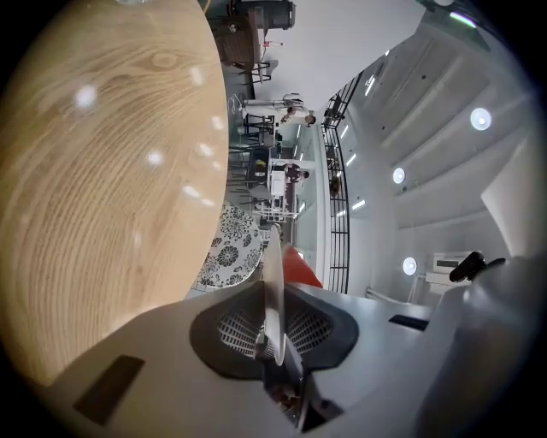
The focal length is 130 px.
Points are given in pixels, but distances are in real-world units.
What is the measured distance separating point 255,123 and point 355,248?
16.425 feet

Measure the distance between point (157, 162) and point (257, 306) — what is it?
0.212 m

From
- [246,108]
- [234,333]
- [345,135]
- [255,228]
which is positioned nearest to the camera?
[234,333]

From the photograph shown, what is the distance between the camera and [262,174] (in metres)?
1.952

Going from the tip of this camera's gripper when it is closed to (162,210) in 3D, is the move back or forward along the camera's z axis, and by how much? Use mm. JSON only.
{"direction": "forward", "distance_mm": 48}

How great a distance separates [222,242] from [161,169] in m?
0.467

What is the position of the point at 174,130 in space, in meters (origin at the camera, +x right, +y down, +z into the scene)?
(-0.151, -0.138, 0.150)

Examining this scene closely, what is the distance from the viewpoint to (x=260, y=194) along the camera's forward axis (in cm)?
194.7

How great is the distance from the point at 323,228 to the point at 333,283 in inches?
79.82

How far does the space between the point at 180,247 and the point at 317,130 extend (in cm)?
620.6

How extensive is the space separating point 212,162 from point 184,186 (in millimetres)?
118

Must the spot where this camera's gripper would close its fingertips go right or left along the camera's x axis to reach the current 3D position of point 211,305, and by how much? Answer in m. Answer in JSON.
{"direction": "left", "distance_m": 0.044}

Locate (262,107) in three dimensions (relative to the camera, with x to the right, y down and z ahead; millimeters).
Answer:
(-194, -2457, 2322)

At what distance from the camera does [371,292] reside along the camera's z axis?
3.572m

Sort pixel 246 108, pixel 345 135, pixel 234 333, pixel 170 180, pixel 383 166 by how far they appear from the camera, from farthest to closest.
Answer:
pixel 345 135, pixel 383 166, pixel 246 108, pixel 170 180, pixel 234 333

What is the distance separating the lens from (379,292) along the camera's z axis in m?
3.369

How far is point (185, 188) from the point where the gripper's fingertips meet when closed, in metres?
0.217

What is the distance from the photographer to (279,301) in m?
0.089

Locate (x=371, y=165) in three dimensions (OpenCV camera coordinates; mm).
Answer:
(3826, -2046, 4028)

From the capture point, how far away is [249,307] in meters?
0.084

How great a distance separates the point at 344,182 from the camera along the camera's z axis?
14.788 feet

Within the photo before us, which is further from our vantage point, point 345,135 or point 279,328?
point 345,135

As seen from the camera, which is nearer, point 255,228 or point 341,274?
point 255,228

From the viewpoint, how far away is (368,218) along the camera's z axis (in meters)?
4.098

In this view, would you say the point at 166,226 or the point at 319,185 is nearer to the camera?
the point at 166,226

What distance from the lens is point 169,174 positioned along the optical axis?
0.162 meters

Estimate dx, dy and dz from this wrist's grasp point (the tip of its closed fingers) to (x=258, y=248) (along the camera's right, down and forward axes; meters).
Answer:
(-0.069, 0.086, 0.483)
